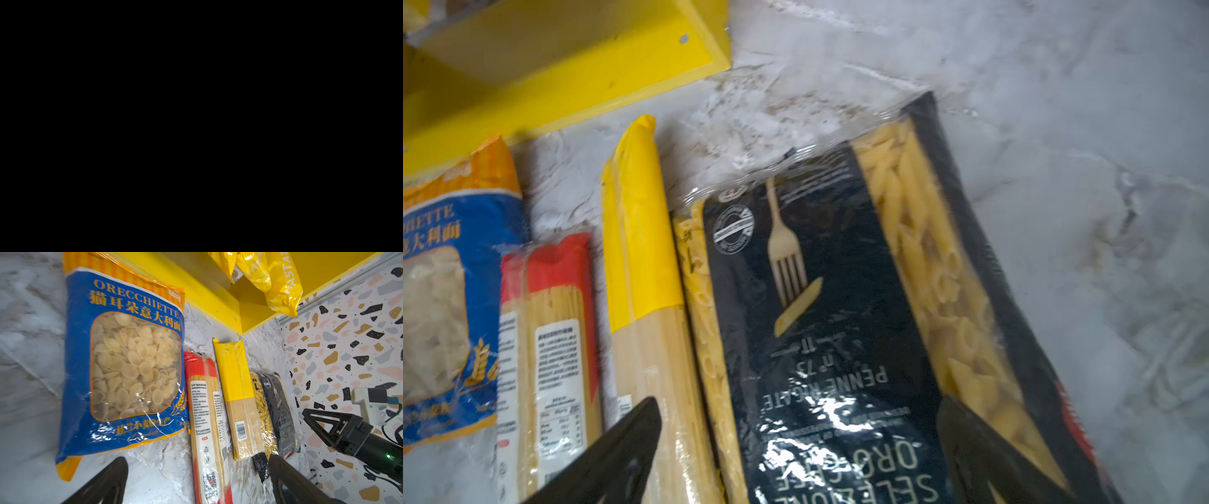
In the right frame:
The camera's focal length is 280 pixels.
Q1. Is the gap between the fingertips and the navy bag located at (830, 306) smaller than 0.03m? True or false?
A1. False.

